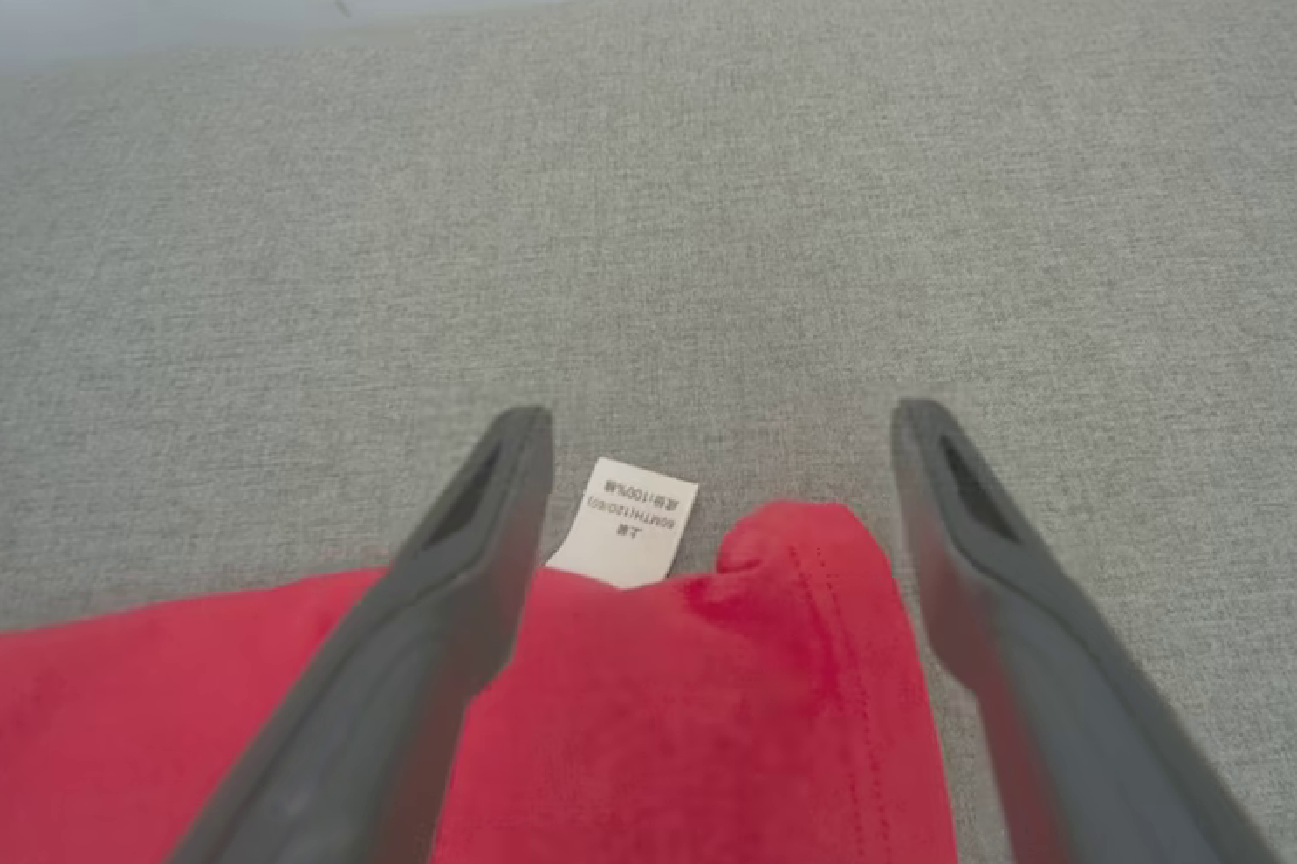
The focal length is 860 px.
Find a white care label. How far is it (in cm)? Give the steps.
Location: (624, 522)
Edges: (576, 509), (680, 544)
Apparent span = √((680 − 576)² + (544 − 509)²) = 110 px
Real span ≈ 2.6 cm
Depth = focal length × real span ÷ apparent span = 860 × 2.6 ÷ 110 = 20.3 cm
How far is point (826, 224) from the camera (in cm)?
24.2
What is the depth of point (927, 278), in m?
0.232
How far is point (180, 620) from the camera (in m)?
0.188
